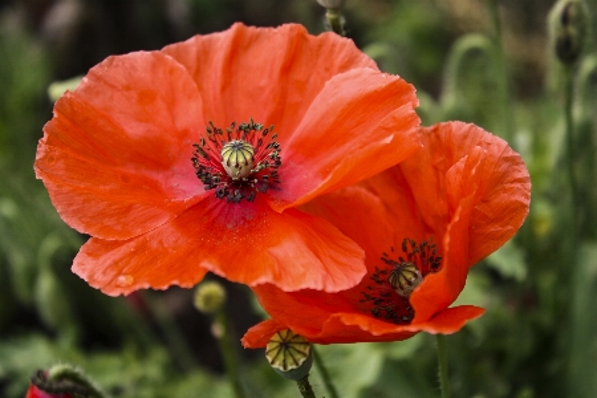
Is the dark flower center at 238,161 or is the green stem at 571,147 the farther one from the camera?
the green stem

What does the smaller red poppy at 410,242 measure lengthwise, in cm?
6.8 centimetres

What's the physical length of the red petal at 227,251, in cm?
5.7 centimetres

